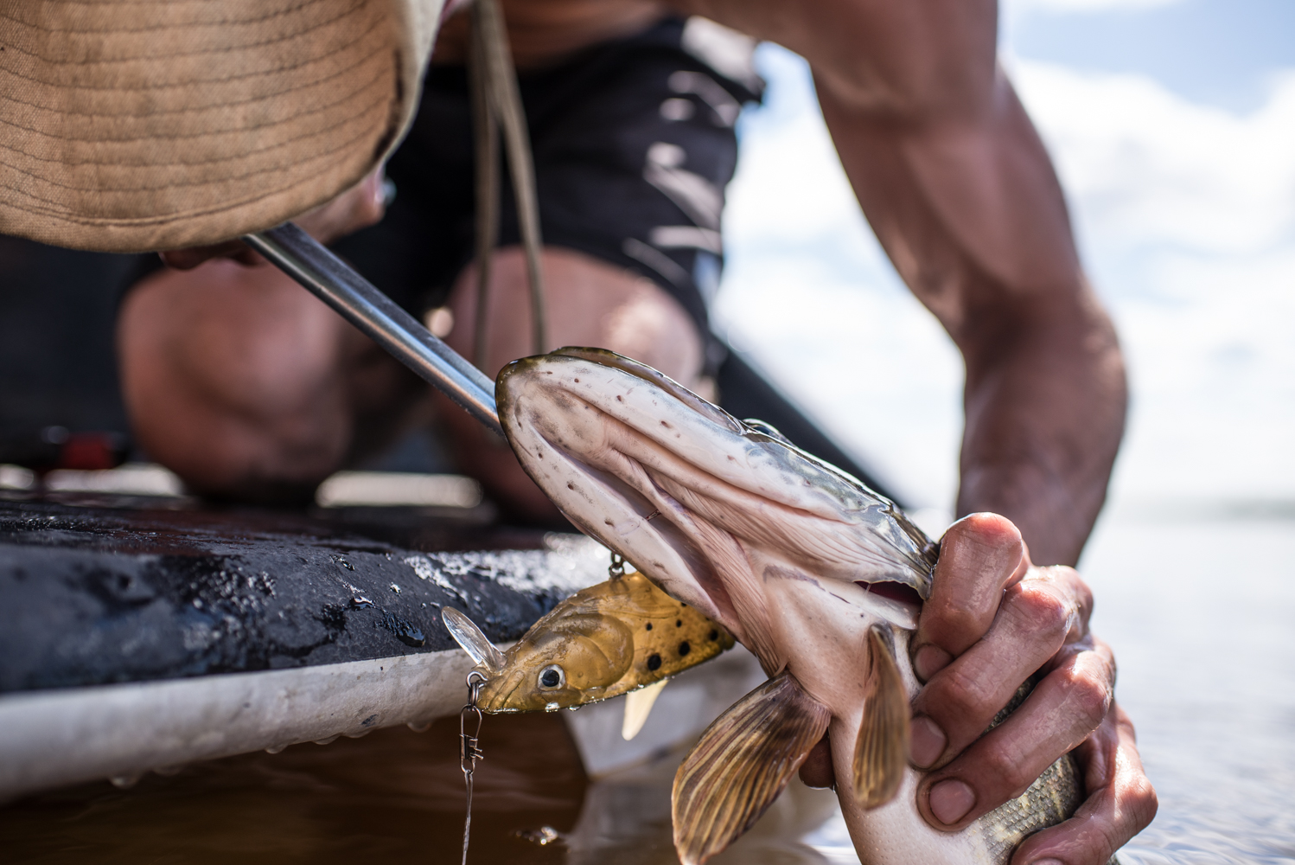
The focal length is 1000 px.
When the fishing lure and the black shorts are compared by camera distance, the farther is the black shorts.
The distance from the camera to point (19, 306) comes out to 76.9cm.
Along the camera's viewing axis, point (953, 168) is 46.6cm out.
Relative to the camera, point (221, 55) sits at a depth of 24.7cm.
The z-distance from the camera to point (786, 670) is 24.5cm.
The actual distance between the fishing lure at (595, 649) and point (221, 55) is close to 17.3cm.
